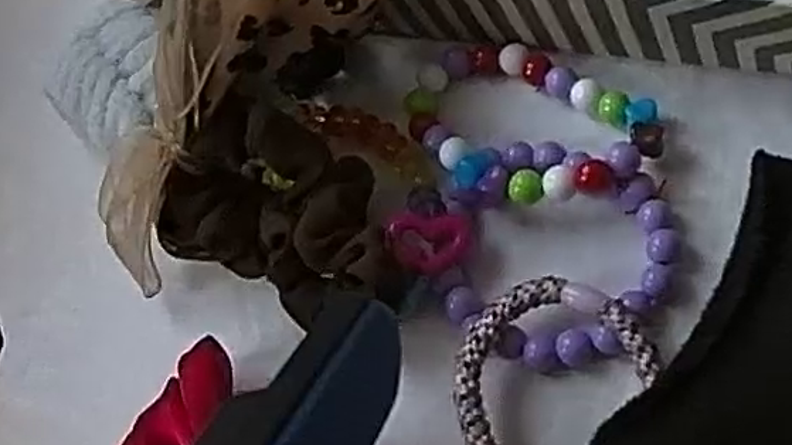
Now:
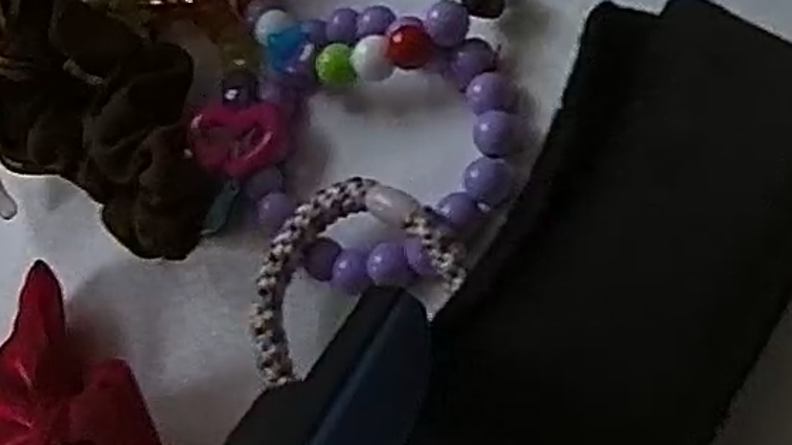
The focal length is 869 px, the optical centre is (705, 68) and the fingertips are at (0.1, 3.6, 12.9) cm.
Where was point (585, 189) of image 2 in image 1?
[763, 290]
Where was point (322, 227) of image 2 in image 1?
[516, 315]
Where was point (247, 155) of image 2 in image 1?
[439, 255]
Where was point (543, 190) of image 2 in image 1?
[736, 291]
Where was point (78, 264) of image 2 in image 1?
[235, 340]
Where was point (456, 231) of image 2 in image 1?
[640, 319]
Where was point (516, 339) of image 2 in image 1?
[713, 399]
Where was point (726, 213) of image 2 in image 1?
out of view
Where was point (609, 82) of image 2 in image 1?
[778, 212]
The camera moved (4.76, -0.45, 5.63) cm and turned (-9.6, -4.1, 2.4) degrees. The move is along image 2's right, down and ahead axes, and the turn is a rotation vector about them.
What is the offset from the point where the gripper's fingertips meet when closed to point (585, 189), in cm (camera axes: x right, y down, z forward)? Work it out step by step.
Same point in image 1: (763, 290)
Lens distortion: small
Without the rotation = (763, 290) rotated by (9.6, 4.1, -2.4) degrees = (830, 137)
Disparity in x = 830 - 585 = 245 px
Pixels from centre = 830 - 705 = 125 px
Depth = (focal length * move right - pixels from centre * move ahead) / disparity = (869 * 4.76 - 125 * 5.63) / 245 = (4136.44 - 703.75) / 245 = 3432.69 / 245 = 14.0 cm
Right of the camera = (x - centre x) * depth / focal length = (585 - 705) * 14.0 / 869 = -1.9 cm
Down from the camera = (y - centre y) * depth / focal length = (189 - 68) * 14.0 / 869 = 1.9 cm
Offset = (right, down, depth) - fingertips = (-1.9, 1.9, 14.0) - (0.1, 3.6, 12.9) = (-2.0, -1.7, 1.1) cm
Between the fingers? maybe
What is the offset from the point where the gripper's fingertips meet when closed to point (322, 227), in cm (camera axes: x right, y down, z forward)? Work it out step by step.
Same point in image 1: (516, 315)
Lens distortion: too large to triangulate
Depth by eye ~ 16.2 cm
Right of the camera ~ -7.8 cm
Down from the camera ~ 3.2 cm
Offset = (right, down, depth) - fingertips = (-7.8, 3.2, 16.2) - (0.1, 3.6, 12.9) = (-7.9, -0.4, 3.3) cm
Between the fingers? no
